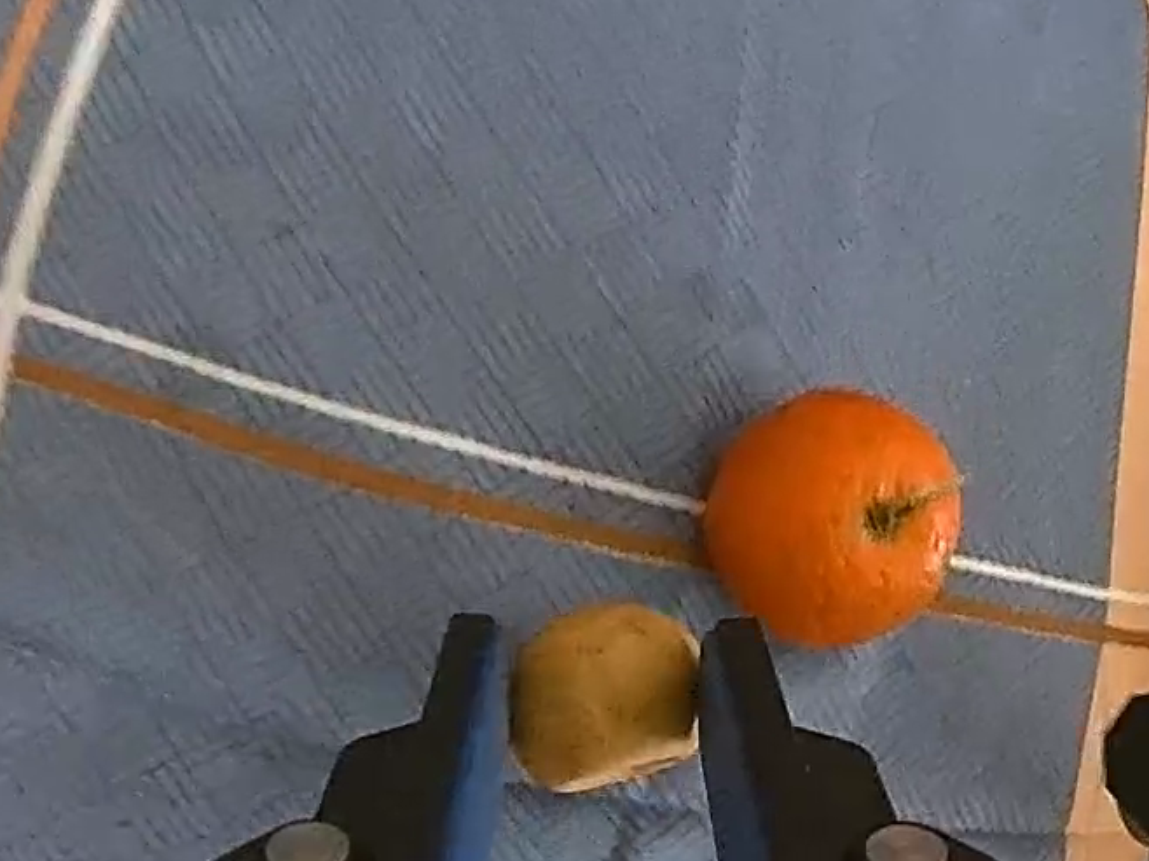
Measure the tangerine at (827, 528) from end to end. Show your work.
Actual size ≈ 3.4 cm
Edges: (788, 639), (875, 396)
Size in pixels = √((875 - 788)² + (639 - 396)²) = 258 px
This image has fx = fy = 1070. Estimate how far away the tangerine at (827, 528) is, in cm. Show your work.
Distance from the camera = focal length · actual size / size in pixels = 1070 · 3.4 / 258 = 14.1 cm
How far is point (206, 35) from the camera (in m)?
0.138
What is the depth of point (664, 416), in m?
0.153
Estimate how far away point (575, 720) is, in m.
0.126
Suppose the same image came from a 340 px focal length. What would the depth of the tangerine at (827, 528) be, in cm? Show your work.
Distance from the camera = focal length · actual size / size in pixels = 340 · 3.4 / 258 = 4.5 cm
